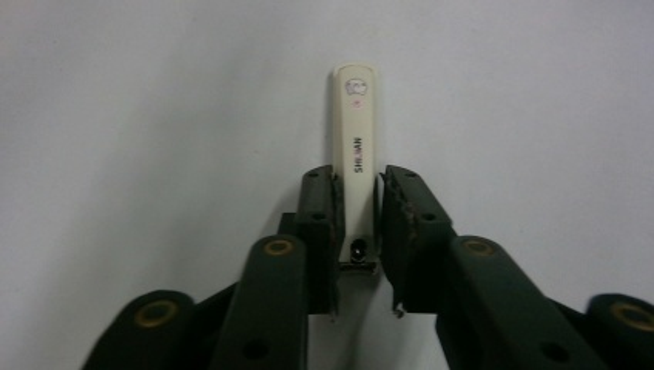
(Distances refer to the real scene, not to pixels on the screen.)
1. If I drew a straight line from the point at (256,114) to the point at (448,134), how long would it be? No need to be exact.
Around 7 cm
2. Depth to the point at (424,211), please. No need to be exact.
Around 7 cm
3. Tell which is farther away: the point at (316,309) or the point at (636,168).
The point at (636,168)
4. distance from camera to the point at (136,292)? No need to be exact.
Around 10 cm
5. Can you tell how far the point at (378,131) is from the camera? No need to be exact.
Around 12 cm
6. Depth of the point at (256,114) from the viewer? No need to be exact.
Around 12 cm
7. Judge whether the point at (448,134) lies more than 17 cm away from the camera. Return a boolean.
False
